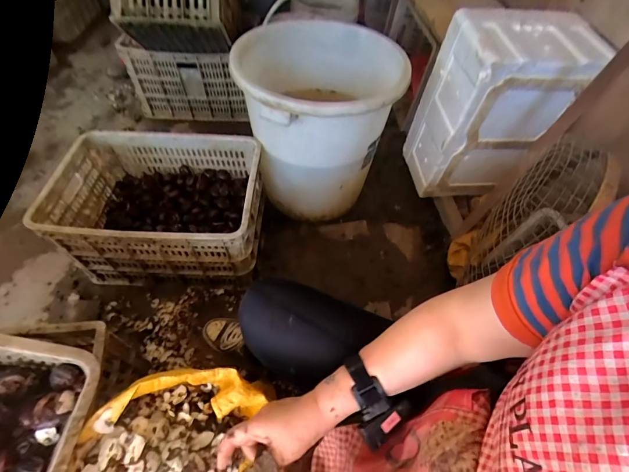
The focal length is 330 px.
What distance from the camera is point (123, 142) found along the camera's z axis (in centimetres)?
97.9

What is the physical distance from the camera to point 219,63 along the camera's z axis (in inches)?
50.61

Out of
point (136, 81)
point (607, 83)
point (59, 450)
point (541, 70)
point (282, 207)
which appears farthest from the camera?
point (136, 81)

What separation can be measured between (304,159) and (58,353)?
0.66 meters

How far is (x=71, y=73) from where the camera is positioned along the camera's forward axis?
1.70 meters

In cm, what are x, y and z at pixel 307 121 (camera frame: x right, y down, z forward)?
(-1.7, -26.6, 76.7)

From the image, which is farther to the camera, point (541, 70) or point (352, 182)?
point (352, 182)

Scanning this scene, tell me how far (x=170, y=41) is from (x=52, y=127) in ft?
2.29

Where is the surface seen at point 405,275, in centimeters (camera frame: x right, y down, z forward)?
(29.1, 12.8, 105.5)

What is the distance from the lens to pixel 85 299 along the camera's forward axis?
3.205ft

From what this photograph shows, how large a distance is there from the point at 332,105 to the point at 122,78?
148.4 cm

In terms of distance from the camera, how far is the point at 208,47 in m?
1.22

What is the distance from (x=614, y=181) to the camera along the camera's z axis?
24.17 inches

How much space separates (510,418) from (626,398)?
0.07 metres

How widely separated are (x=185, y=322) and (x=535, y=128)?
113.2cm

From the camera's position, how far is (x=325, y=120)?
0.76m

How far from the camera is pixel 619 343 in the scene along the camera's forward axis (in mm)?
191

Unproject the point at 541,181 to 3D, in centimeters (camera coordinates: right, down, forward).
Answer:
(43.3, -10.4, 62.8)

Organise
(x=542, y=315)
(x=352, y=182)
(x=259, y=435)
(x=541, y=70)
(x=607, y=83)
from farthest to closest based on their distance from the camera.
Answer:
1. (x=352, y=182)
2. (x=541, y=70)
3. (x=607, y=83)
4. (x=259, y=435)
5. (x=542, y=315)

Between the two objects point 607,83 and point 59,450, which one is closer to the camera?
point 59,450

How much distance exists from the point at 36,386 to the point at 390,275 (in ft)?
2.86

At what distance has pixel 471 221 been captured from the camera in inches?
39.17

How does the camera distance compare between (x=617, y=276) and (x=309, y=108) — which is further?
(x=309, y=108)
